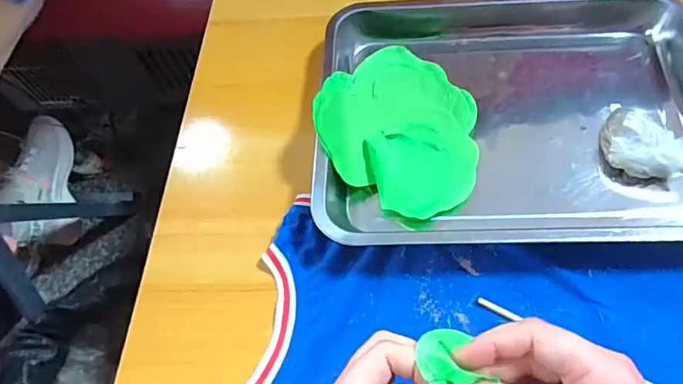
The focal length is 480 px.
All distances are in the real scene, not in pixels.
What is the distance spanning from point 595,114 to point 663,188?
3.62 inches

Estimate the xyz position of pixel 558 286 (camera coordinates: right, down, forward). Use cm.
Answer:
(17.2, 7.5, 36.4)

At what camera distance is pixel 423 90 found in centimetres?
46.0

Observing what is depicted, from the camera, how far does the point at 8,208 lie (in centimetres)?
76.8

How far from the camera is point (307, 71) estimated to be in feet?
1.704

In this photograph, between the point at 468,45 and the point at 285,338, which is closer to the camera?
the point at 285,338

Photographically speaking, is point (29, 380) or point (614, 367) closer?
point (614, 367)

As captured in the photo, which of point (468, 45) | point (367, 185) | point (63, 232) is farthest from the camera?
point (63, 232)

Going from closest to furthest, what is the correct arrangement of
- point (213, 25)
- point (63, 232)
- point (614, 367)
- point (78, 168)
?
point (614, 367) < point (213, 25) < point (63, 232) < point (78, 168)

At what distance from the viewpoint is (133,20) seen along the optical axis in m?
1.225

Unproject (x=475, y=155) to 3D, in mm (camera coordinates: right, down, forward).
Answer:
(123, -33, 423)

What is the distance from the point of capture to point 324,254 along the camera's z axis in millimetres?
402

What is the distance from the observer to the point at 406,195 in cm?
40.3

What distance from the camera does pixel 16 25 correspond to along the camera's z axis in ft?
1.854

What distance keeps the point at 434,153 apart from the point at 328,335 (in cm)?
17.9

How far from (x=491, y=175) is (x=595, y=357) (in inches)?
8.88

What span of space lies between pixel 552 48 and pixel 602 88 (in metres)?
0.077

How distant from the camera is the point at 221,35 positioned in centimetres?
55.8

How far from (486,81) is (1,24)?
1.770ft

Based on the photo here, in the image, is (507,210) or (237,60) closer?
(507,210)

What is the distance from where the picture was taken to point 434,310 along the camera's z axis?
37.1cm

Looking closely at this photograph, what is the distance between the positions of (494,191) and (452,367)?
0.214 m

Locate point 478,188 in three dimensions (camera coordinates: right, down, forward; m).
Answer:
(0.122, -0.003, 0.412)
